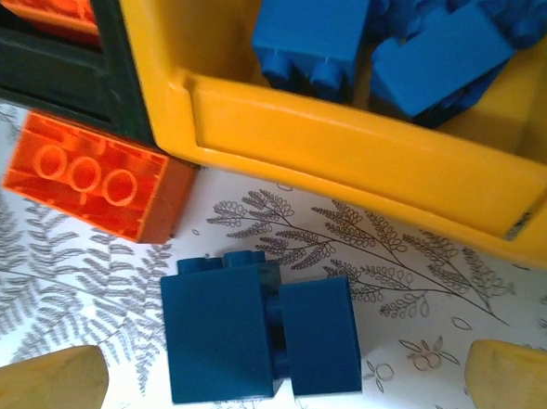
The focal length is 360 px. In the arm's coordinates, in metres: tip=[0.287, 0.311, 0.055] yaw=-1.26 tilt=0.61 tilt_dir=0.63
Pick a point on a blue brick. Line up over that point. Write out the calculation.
Blue brick: pixel (256, 334)
Going straight down, the gripper lands at: (292, 353)
Error right in the picture ~ -0.010 m
Error up in the picture ~ 0.005 m
Picture right, in the arm's axes = (cos(yaw), sin(yaw)) = (cos(-1.26), sin(-1.26)) = (0.306, -0.952)
Picture up, in the arm's axes = (-sin(yaw), cos(yaw)) = (0.952, 0.306)
Move = error right * picture right + error up * picture up = -0.010 * (0.306, -0.952) + 0.005 * (0.952, 0.306) = (0.002, 0.011) m
New position = tip + move = (0.287, 0.311) + (0.002, 0.011) = (0.289, 0.322) m
Distance to move = sqrt(0.002**2 + 0.011**2) = 0.011 m
Already lined up (within 0.02 m)? 0.011 < 0.02, so yes
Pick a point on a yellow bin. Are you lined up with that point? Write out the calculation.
Yellow bin: pixel (354, 167)
Going straight down, the gripper lands at: (292, 353)
Error right in the picture ~ 0.019 m
Error up in the picture ~ 0.050 m
Picture right, in the arm's axes = (cos(yaw), sin(yaw)) = (cos(-1.26), sin(-1.26)) = (0.306, -0.952)
Picture up, in the arm's axes = (-sin(yaw), cos(yaw)) = (0.952, 0.306)
Move = error right * picture right + error up * picture up = 0.019 * (0.306, -0.952) + 0.050 * (0.952, 0.306) = (0.053, -0.003) m
New position = tip + move = (0.287, 0.311) + (0.053, -0.003) = (0.340, 0.308) m
Distance to move = sqrt(0.053**2 + (-0.003)**2) = 0.053 m
Lined up (within 0.02 m)? 0.053 >= 0.02, so no
